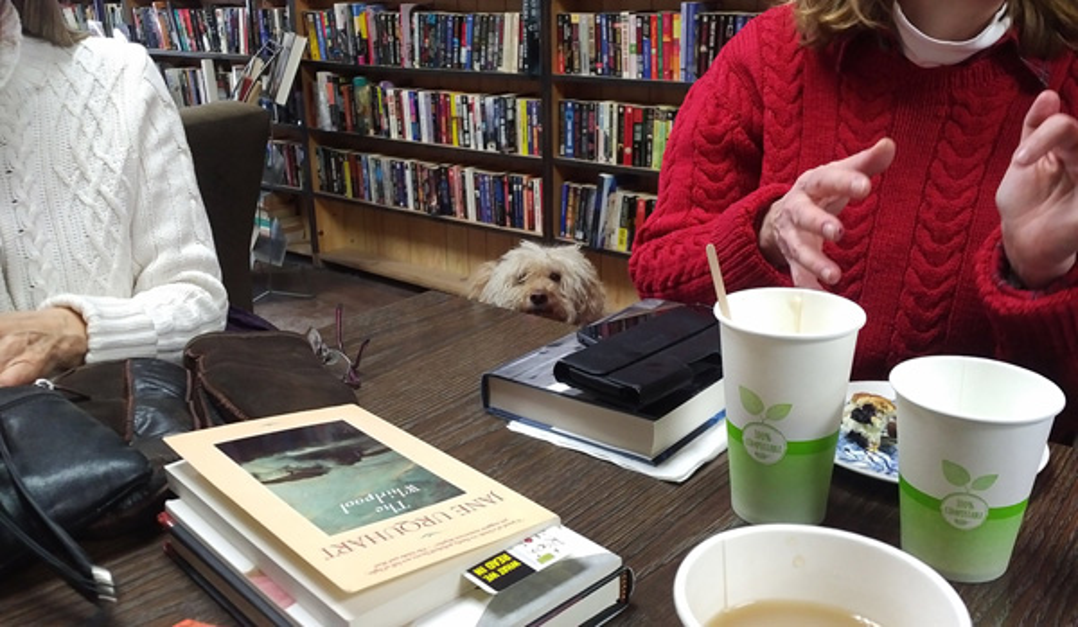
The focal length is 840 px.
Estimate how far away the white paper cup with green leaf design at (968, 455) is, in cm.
53.5
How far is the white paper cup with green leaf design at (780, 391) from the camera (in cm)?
58.3
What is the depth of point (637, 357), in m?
0.761
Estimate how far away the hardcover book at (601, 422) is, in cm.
76.4
